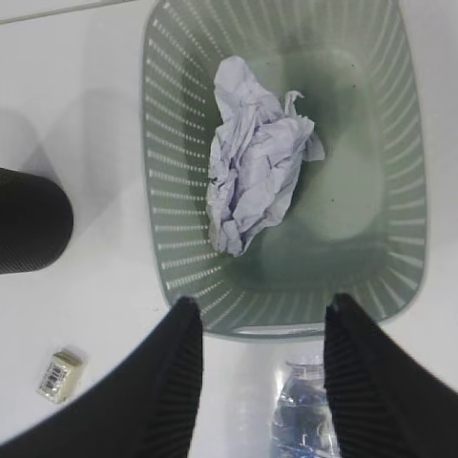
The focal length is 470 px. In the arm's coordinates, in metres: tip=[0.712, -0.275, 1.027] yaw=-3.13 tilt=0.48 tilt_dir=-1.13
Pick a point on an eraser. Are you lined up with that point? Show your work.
Eraser: pixel (60, 374)
Going straight down, the gripper lands at: (318, 246)
Offset right in the picture ≈ -0.196 m
Offset up in the picture ≈ -0.099 m
Picture right, in the arm's axes = (cos(yaw), sin(yaw)) = (cos(-3.13), sin(-3.13)) = (-1.000, -0.012)
Picture up, in the arm's axes = (-sin(yaw), cos(yaw)) = (0.012, -1.000)
Move = offset right × picture right + offset up × picture up = -0.196 × (-1.000, -0.012) + (-0.099) × (0.012, -1.000) = (0.195, 0.101) m
New position = tip + move = (0.712, -0.275) + (0.195, 0.101) = (0.907, -0.174) m
Length of the move = √(0.195² + 0.101²) = 0.220 m
Lined up (within 0.02 m)? 0.220 ≥ 0.02, so no
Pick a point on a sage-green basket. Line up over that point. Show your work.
Sage-green basket: pixel (406, 191)
Going straight down, the gripper lands at: (318, 246)
Offset right in the picture ≈ 0.056 m
Offset up in the picture ≈ 0.037 m
Picture right, in the arm's axes = (cos(yaw), sin(yaw)) = (cos(-3.13), sin(-3.13)) = (-1.000, -0.012)
Picture up, in the arm's axes = (-sin(yaw), cos(yaw)) = (0.012, -1.000)
Move = offset right × picture right + offset up × picture up = 0.056 × (-1.000, -0.012) + 0.037 × (0.012, -1.000) = (-0.056, -0.038) m
New position = tip + move = (0.712, -0.275) + (-0.056, -0.038) = (0.656, -0.313) m
Length of the move = √((-0.056)² + (-0.038)²) = 0.068 m
Lined up already (within 0.02 m)? 0.068 ≥ 0.02, so no
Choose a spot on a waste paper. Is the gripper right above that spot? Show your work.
Waste paper: pixel (252, 168)
Going straight down, the gripper lands at: (318, 246)
Offset right in the picture ≈ -0.041 m
Offset up in the picture ≈ 0.054 m
Picture right, in the arm's axes = (cos(yaw), sin(yaw)) = (cos(-3.13), sin(-3.13)) = (-1.000, -0.012)
Picture up, in the arm's axes = (-sin(yaw), cos(yaw)) = (0.012, -1.000)
Move = offset right × picture right + offset up × picture up = -0.041 × (-1.000, -0.012) + 0.054 × (0.012, -1.000) = (0.042, -0.054) m
New position = tip + move = (0.712, -0.275) + (0.042, -0.054) = (0.754, -0.329) m
Length of the move = √(0.042² + (-0.054)²) = 0.068 m
Lined up (within 0.02 m)? 0.068 ≥ 0.02, so no
